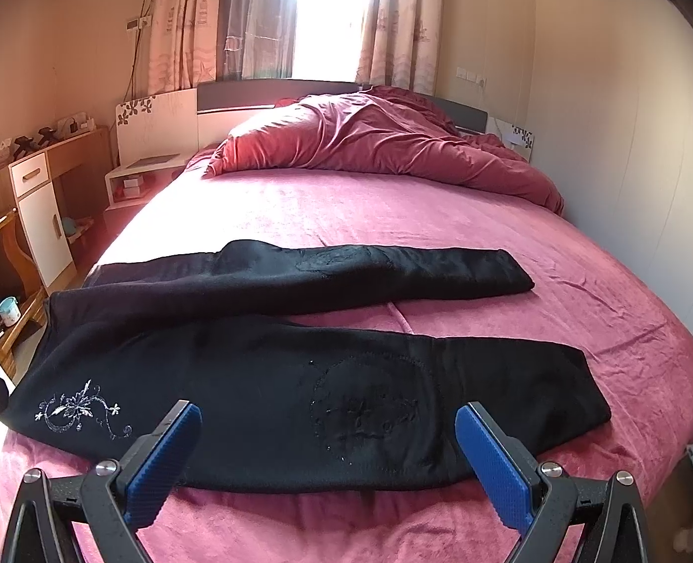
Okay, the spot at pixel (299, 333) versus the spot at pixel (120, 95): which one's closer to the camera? Going with the spot at pixel (299, 333).
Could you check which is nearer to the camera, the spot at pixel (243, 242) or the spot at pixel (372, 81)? The spot at pixel (243, 242) is closer.
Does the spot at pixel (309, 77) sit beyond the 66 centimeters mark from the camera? yes
